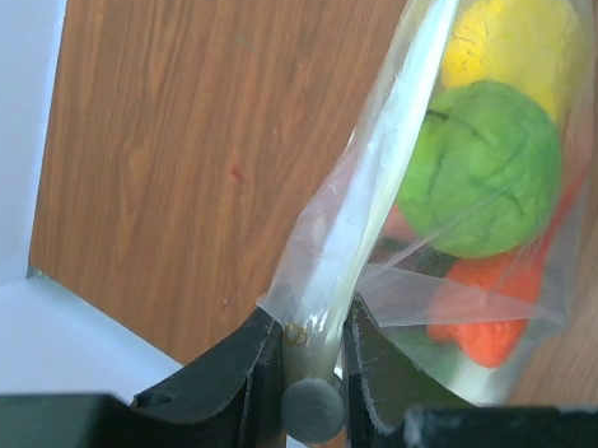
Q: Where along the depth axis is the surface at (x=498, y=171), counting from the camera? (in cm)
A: 18.3 cm
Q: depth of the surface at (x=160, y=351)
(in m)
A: 0.594 m
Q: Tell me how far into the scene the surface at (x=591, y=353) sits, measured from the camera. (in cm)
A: 35.8 cm
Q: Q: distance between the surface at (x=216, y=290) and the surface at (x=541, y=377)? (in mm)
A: 326 mm
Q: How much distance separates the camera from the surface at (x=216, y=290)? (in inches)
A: 21.2 in
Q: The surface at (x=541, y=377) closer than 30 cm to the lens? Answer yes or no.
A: no
